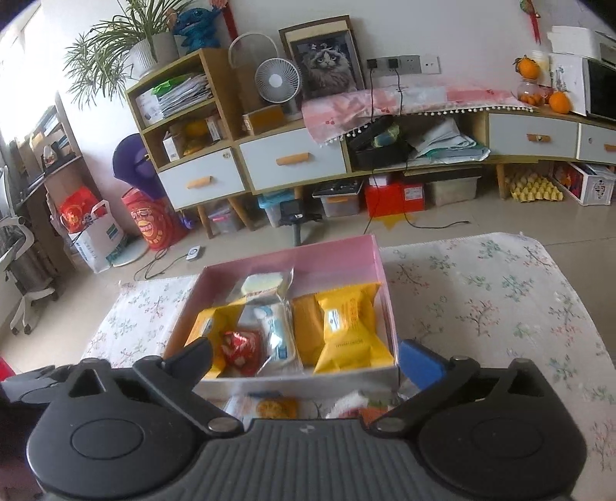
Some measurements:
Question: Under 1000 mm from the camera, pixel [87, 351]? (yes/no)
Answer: Yes.

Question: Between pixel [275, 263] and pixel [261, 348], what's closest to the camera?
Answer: Pixel [261, 348].

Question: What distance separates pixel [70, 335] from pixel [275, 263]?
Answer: 1375 mm.

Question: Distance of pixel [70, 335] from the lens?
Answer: 1051 mm.

